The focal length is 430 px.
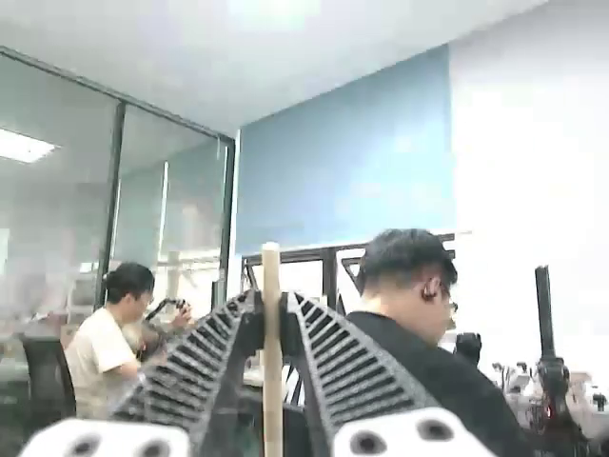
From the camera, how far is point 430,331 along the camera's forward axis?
89.1 centimetres

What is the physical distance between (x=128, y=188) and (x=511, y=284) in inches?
94.05

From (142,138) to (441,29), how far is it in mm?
2043

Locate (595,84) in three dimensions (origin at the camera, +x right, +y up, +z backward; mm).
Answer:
(1212, 567, -1766)

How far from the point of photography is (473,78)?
7.016 ft

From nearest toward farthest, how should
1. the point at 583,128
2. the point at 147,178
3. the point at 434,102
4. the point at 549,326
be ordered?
the point at 549,326 → the point at 583,128 → the point at 434,102 → the point at 147,178

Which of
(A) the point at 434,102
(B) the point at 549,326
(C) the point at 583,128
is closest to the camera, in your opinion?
(B) the point at 549,326

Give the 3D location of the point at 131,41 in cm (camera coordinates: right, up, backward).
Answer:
(-94.4, 102.5, -245.1)

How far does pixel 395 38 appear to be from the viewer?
2.362 meters

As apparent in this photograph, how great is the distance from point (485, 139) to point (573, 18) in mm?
607

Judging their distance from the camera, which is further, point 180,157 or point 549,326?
point 180,157

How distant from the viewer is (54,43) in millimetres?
2471

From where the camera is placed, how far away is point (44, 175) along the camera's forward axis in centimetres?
258.6

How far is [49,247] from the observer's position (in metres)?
2.566

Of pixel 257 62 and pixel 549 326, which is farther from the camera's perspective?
pixel 257 62

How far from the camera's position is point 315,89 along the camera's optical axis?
2.861 meters

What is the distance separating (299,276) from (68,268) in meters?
1.410

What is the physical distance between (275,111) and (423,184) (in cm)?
136.3

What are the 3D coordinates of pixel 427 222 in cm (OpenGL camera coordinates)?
(66.3, 0.3, -222.7)

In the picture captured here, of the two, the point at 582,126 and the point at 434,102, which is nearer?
the point at 582,126

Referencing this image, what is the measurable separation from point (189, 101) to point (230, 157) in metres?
0.594

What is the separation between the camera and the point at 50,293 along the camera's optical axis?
2539mm

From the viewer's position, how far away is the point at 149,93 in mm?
2960
